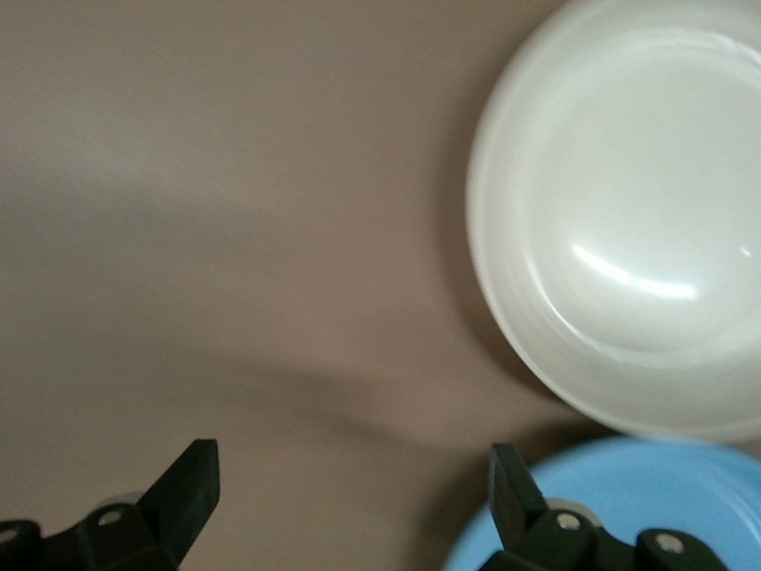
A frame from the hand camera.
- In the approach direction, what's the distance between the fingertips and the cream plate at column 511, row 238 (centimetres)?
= 5.0
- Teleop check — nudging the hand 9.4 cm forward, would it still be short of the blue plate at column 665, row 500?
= No
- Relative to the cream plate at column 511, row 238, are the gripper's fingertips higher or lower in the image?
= Lower
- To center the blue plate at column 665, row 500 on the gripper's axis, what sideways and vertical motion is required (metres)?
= right by 0.143; down by 0.041
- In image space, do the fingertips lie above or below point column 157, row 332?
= Below
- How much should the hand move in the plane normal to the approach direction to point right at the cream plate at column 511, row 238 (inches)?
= right by 2.7; up by 3.2
